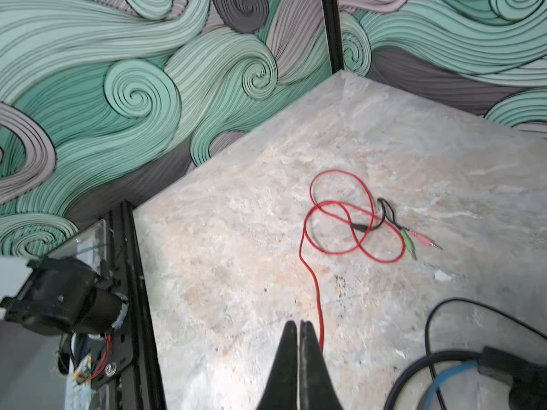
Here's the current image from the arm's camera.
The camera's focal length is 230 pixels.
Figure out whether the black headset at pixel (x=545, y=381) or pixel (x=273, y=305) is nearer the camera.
The black headset at pixel (x=545, y=381)
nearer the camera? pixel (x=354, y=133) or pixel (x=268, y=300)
Pixel (x=268, y=300)
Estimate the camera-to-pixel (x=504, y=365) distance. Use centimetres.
19.6 cm
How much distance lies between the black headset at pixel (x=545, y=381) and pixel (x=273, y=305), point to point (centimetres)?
29.5 cm
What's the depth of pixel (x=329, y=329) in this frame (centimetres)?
31.3 cm
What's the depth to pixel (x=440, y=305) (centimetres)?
28.0 cm
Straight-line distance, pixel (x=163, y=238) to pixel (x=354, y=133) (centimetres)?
48.3 cm
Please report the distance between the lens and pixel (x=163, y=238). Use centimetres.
53.8 cm
